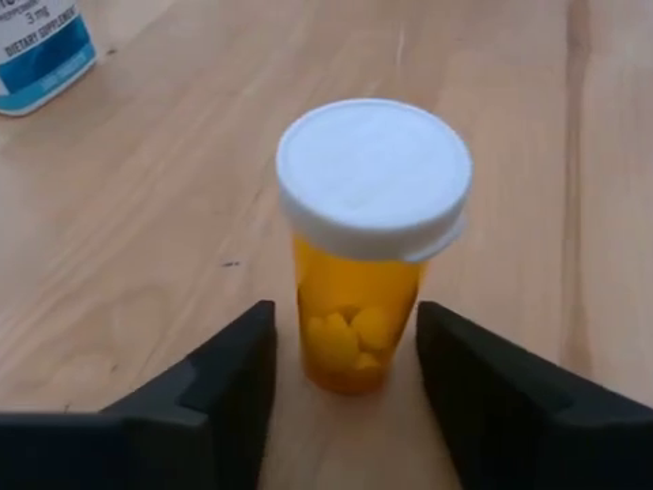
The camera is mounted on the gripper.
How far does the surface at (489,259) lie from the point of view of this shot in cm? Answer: ~12.2 cm
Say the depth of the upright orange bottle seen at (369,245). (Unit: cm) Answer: ~5.3 cm
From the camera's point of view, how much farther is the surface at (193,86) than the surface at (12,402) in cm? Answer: ~7.1 cm
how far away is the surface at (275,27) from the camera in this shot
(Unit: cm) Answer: ~18.9 cm
